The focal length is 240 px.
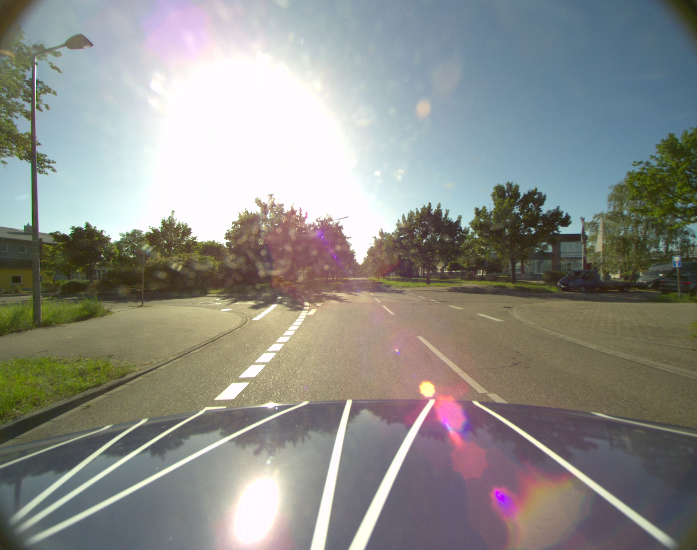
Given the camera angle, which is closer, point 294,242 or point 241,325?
point 241,325

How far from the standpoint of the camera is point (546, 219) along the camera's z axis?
27238 millimetres

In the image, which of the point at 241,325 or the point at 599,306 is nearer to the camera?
the point at 241,325

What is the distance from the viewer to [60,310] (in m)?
9.17

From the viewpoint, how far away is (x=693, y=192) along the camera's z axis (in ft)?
43.9

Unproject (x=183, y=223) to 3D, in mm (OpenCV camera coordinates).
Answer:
(-22490, -7418, 33142)

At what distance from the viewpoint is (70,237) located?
2184cm

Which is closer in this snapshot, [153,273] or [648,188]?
[648,188]

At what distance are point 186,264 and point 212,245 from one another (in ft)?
62.3

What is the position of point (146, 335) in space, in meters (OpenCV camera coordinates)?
(-5.86, 1.67, 7.07)

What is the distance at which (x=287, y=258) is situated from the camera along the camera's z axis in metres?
40.2

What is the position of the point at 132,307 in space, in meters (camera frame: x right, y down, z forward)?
(-11.66, 1.61, 13.10)

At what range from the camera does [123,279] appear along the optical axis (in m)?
21.6

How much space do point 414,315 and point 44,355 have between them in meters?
10.7

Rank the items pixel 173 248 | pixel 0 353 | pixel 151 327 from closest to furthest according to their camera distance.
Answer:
1. pixel 0 353
2. pixel 151 327
3. pixel 173 248

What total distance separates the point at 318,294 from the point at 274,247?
63.1ft

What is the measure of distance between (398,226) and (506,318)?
2463 cm

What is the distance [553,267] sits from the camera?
4707 cm

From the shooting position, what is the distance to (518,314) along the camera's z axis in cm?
1062

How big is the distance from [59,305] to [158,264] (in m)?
13.4

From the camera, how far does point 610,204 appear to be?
3010 cm

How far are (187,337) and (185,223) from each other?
3290cm

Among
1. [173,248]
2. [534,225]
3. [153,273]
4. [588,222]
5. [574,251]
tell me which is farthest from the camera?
[574,251]
